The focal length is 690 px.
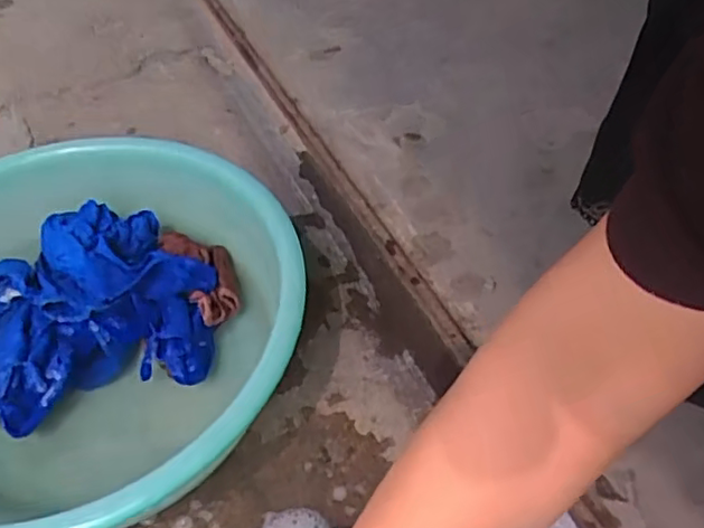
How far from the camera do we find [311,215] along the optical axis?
0.735m

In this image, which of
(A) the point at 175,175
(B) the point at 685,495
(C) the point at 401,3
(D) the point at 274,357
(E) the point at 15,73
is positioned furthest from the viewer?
(C) the point at 401,3

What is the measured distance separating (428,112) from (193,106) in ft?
0.942

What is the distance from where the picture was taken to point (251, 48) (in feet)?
3.045

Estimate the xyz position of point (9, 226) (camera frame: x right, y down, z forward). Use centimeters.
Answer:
(-30.0, -3.3, 61.7)

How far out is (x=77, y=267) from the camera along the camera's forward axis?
591 mm

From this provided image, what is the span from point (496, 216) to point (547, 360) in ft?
1.511

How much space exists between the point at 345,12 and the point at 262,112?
0.846ft

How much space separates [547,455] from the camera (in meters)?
0.308

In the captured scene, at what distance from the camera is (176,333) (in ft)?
1.853

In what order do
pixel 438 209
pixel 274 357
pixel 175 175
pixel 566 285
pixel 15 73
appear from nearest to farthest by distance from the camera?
pixel 566 285
pixel 274 357
pixel 175 175
pixel 438 209
pixel 15 73

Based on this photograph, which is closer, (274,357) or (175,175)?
(274,357)

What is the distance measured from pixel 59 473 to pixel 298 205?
1.150 ft

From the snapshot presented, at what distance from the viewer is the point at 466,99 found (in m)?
0.873

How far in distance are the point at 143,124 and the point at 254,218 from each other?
30.9 centimetres

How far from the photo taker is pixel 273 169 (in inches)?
30.47

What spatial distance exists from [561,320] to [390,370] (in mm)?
319

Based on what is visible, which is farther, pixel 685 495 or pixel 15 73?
pixel 15 73

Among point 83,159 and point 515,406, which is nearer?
point 515,406

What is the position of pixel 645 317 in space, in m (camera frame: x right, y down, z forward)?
(0.127, 0.023, 0.294)

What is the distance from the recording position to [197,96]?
2.805ft

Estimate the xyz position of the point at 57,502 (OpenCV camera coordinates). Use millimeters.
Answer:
(-214, 174, 511)

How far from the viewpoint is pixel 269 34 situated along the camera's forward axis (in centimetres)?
95.1
